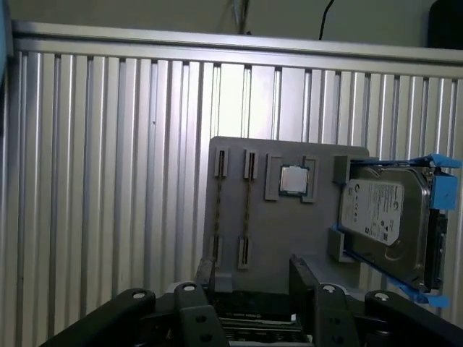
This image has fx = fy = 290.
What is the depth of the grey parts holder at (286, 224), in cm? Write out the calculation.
True size ≈ 16.8 cm
Edge pixels: (206, 212), (336, 221)
Apparent size = √((336 - 206)² + (221 - 212)²) = 130 px
Depth = focal length × true size / apparent size = 290 × 16.8 / 130 = 37.5 cm
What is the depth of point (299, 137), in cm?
36.8
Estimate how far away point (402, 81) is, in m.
0.373
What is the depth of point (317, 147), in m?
0.363
